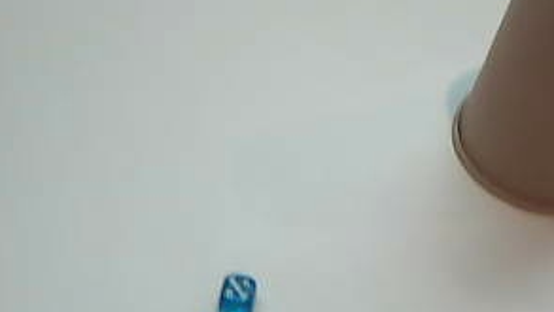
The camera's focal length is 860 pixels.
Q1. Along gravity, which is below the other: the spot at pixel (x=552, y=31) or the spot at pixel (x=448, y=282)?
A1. The spot at pixel (x=448, y=282).

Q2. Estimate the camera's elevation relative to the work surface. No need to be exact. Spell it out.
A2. Twenty-seven centimetres.

